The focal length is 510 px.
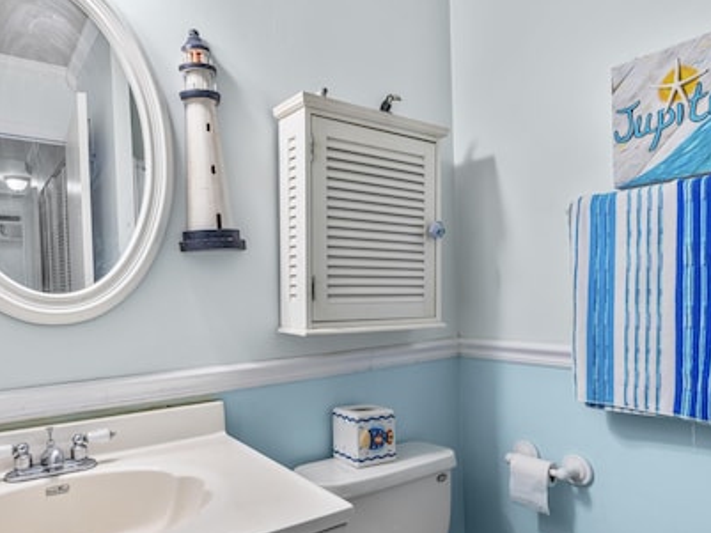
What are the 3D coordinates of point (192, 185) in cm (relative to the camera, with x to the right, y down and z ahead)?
(-38, -19, 116)

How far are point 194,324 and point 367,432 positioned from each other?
1.71ft

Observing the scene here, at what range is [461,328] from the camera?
171 centimetres

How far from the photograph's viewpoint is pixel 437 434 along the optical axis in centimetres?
163

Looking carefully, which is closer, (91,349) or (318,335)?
(91,349)

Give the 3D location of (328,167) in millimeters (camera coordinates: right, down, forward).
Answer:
(-71, -247, 1279)

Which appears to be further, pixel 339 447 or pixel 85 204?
pixel 339 447

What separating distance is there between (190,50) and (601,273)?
1104 mm

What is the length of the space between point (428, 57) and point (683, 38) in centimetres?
70

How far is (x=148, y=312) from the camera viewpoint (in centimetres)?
111

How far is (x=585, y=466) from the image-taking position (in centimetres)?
137

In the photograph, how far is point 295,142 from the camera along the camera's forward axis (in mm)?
1255

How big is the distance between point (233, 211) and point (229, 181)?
0.07m

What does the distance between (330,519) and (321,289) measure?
59 cm

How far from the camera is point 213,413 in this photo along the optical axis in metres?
1.16

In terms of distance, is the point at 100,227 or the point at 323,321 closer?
the point at 100,227

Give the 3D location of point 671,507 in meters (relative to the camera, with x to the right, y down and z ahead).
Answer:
(0.73, 0.57, 1.22)

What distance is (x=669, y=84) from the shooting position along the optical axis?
4.00 ft

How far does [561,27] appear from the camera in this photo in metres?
1.45

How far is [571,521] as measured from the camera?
1401 mm

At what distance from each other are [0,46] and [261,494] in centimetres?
101
